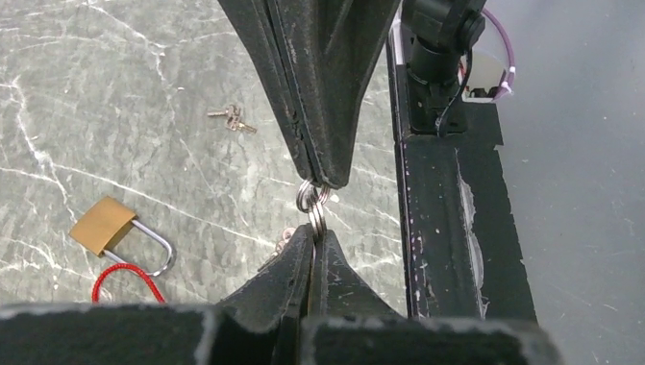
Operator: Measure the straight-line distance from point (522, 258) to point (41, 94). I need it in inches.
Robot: They're about 25.0 inches apart.
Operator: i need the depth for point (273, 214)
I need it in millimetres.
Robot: The depth is 468 millimetres.
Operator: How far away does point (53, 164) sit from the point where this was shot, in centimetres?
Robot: Its depth is about 50.9 centimetres.
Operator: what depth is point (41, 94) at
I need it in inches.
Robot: About 22.2 inches from the camera.
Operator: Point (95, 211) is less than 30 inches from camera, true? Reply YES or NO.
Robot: YES
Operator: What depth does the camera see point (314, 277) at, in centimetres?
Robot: It's roughly 9.8 centimetres from the lens.
